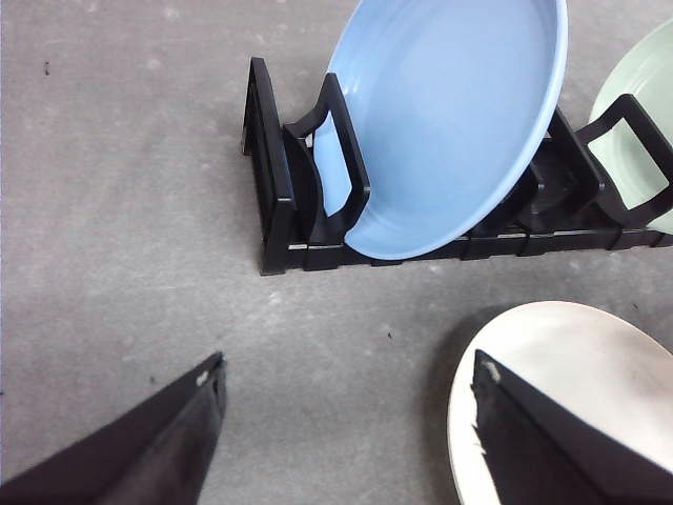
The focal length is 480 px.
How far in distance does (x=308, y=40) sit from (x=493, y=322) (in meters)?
0.328

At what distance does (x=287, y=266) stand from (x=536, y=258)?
0.681 ft

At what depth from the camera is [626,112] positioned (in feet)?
1.362

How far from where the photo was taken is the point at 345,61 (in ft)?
1.187

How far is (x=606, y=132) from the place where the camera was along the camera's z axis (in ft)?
1.425

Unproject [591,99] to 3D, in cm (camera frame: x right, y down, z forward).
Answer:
(27.0, -17.0, 53.7)

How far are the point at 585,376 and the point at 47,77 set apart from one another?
1.485 feet

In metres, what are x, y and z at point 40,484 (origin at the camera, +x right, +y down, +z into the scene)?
(-0.046, 0.034, 0.071)

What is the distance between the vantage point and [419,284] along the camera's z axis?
350 millimetres

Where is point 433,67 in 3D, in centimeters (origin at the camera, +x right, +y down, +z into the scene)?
(5.4, -11.9, 31.1)

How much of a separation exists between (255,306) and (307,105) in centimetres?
20.2

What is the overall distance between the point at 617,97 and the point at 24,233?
1.602ft

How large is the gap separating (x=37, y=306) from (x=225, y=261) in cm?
10.8

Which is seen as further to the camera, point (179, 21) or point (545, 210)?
point (179, 21)

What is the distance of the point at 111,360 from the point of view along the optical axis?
0.267 metres

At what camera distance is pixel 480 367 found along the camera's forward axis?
0.119 metres

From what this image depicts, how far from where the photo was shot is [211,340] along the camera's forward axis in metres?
0.288

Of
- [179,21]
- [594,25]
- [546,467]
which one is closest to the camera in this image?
[546,467]

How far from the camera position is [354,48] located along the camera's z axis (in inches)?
14.14

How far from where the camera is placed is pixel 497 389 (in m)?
0.105

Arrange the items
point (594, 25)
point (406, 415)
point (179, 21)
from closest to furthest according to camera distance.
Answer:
point (406, 415)
point (179, 21)
point (594, 25)

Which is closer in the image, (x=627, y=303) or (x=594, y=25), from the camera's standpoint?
(x=627, y=303)

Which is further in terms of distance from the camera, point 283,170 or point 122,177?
point 122,177
